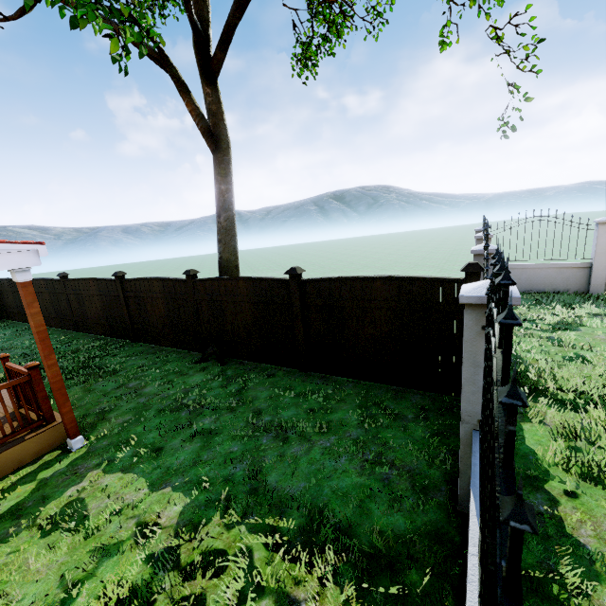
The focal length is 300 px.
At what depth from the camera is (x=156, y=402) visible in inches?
231

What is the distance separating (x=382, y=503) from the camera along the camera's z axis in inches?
131

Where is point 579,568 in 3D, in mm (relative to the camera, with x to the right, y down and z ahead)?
(2342, 2246, 2562)

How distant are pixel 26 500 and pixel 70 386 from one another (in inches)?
138

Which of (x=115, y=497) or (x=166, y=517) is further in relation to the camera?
(x=115, y=497)

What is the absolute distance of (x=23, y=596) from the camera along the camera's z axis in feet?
9.11

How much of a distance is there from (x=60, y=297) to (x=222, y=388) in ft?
30.8

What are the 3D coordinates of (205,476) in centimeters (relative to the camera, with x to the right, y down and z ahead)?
(-126, 225, 393)

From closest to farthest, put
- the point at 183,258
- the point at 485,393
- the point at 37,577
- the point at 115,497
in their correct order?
the point at 485,393, the point at 37,577, the point at 115,497, the point at 183,258

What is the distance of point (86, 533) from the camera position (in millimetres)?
3279

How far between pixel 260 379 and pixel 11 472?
3.96 m

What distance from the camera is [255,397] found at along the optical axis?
571cm

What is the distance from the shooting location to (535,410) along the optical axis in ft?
14.3

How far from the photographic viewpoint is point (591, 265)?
31.8ft

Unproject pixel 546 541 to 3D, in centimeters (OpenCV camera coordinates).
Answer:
(225, 220, 280)

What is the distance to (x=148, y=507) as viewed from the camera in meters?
3.58

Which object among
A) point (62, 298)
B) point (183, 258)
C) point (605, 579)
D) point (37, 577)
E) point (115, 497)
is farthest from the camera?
point (183, 258)

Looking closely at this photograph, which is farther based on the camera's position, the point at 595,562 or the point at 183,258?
the point at 183,258

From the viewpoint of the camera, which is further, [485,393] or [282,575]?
[282,575]

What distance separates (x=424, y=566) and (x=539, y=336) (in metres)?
6.36

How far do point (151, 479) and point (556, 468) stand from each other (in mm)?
4988

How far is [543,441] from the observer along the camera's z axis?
3.96 meters

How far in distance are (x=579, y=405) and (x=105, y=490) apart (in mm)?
6777
